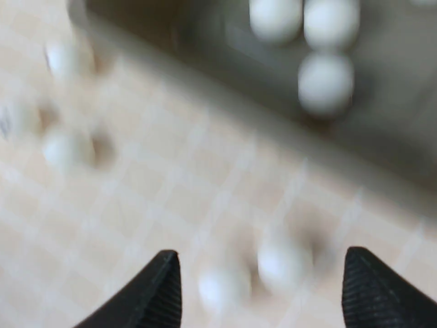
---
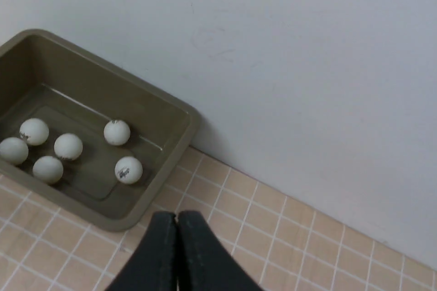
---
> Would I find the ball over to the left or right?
left
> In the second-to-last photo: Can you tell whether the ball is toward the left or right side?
right
